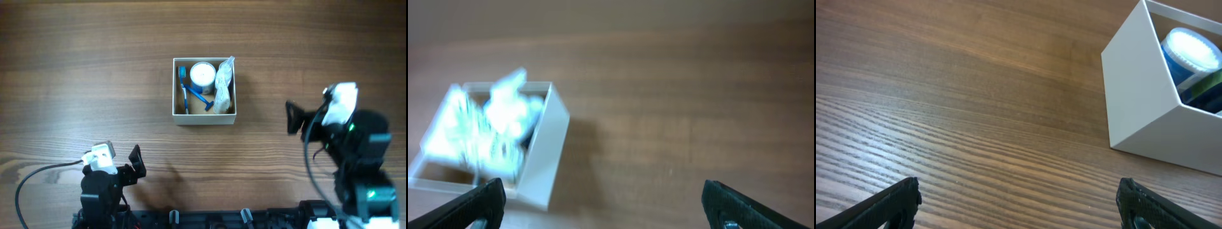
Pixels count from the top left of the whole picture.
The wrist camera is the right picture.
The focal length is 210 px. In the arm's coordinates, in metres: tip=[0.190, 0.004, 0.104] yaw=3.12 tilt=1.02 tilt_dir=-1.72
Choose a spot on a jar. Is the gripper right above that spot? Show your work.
Jar: pixel (1193, 51)
Going straight down, the gripper lands at: (991, 215)
Gap right in the picture ≈ 0.247 m
Gap up in the picture ≈ 0.196 m
Picture right, in the arm's axes = (cos(yaw), sin(yaw)) = (cos(3.12), sin(3.12)) = (-1.000, 0.022)
Picture up, in the arm's axes = (-sin(yaw), cos(yaw)) = (-0.022, -1.000)
Move = gap right × picture right + gap up × picture up = 0.247 × (-1.000, 0.022) + 0.196 × (-0.022, -1.000) = (-0.251, -0.191) m
New position = tip + move = (0.190, 0.004) + (-0.251, -0.191) = (-0.061, -0.187) m
Length of the move = √((-0.251)² + (-0.191)²) = 0.315 m
Lined up (within 0.02 m)? 0.315 ≥ 0.02, so no
